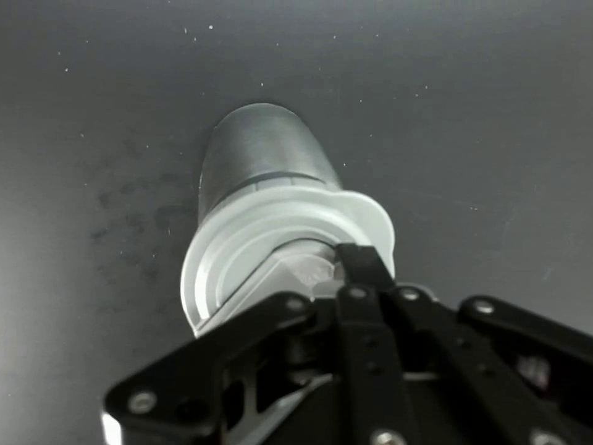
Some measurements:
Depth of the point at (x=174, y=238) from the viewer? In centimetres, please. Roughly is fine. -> Somewhere near 42 cm.
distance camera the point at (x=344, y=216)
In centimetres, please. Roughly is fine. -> Looks like 19 cm.
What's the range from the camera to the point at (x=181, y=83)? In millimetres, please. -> It's about 373 mm away.
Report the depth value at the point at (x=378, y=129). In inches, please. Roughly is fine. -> Approximately 16 in.
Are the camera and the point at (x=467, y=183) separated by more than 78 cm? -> No.
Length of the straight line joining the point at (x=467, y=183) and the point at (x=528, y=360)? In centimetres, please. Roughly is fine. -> Estimated: 35 cm.
